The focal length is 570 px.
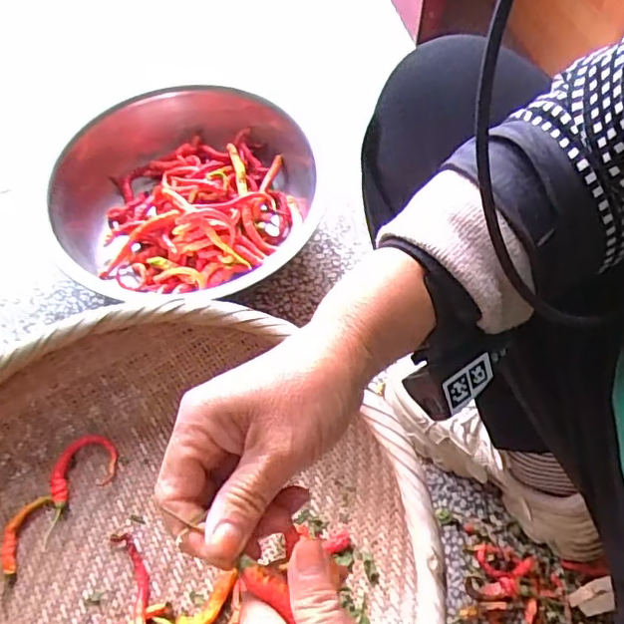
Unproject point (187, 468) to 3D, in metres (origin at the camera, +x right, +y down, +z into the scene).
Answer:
(-0.053, 0.067, 0.245)

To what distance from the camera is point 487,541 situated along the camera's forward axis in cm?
60.3

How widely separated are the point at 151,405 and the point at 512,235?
0.499 m

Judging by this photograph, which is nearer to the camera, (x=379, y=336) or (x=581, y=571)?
(x=379, y=336)

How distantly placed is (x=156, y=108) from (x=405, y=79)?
53.2 cm

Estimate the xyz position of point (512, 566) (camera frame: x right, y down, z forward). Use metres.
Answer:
(0.206, 0.262, 0.586)

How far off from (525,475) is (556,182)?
1.106ft

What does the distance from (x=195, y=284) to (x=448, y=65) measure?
17.44 inches

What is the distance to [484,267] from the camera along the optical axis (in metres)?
0.282

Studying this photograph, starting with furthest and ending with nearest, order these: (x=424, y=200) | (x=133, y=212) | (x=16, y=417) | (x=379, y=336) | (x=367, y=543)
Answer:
(x=133, y=212) > (x=16, y=417) > (x=367, y=543) > (x=424, y=200) > (x=379, y=336)

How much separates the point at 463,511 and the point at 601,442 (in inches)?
12.49

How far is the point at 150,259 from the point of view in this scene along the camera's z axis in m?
0.789

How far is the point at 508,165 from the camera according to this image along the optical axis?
295mm

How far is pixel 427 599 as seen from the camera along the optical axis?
474 mm

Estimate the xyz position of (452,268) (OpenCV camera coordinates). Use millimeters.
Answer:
(68, -21, 277)

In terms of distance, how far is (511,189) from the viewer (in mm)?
288

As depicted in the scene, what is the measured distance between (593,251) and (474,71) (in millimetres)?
185

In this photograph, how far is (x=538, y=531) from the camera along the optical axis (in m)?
0.588

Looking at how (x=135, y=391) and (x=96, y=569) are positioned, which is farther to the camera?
(x=135, y=391)

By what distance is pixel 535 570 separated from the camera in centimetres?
58.4

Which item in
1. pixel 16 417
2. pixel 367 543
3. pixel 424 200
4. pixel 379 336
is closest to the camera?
pixel 379 336

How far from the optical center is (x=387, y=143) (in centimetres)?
43.8

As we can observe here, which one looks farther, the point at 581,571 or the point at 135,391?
the point at 135,391
